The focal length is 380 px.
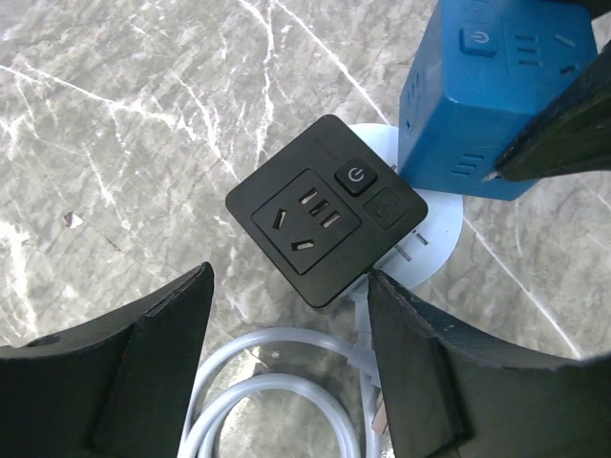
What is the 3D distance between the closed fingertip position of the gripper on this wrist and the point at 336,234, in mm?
26

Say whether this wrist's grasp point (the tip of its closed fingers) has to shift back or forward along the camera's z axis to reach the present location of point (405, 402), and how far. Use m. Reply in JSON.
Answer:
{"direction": "back", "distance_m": 0.052}

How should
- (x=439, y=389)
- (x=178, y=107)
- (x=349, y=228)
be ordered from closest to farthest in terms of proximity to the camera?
1. (x=439, y=389)
2. (x=349, y=228)
3. (x=178, y=107)

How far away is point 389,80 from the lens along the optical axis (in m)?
0.258

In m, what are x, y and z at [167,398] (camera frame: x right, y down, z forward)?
(-0.038, 0.047, 0.103)

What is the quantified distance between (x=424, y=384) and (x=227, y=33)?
0.283 m

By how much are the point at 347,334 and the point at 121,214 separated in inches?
6.45

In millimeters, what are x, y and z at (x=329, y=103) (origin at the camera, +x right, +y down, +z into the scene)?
(18, -88, 257)

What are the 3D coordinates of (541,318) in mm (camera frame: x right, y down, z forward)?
(134, 49, 209)

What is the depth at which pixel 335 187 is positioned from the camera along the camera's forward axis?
14.5 centimetres

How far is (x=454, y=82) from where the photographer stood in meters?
0.126

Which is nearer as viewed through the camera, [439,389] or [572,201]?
[439,389]

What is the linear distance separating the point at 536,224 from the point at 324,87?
0.535 feet

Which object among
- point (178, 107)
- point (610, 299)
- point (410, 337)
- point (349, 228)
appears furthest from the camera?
point (178, 107)

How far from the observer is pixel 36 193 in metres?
0.254

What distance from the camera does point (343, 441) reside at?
0.650 feet

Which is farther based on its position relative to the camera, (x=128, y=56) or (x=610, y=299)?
(x=128, y=56)

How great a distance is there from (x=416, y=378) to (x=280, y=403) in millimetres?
140

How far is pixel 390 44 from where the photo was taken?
0.876 feet

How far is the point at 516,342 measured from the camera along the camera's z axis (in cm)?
20.6

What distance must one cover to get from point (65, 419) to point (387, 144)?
0.628 feet

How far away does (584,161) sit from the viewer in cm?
13.0

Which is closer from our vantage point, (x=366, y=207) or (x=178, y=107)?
(x=366, y=207)

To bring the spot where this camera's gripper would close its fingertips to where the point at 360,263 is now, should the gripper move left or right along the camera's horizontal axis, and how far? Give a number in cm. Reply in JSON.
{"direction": "right", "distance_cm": 2.6}

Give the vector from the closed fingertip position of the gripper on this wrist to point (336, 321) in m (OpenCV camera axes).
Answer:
(0.025, 0.034, 0.067)

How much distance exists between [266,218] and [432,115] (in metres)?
0.072

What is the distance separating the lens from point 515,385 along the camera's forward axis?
0.048 metres
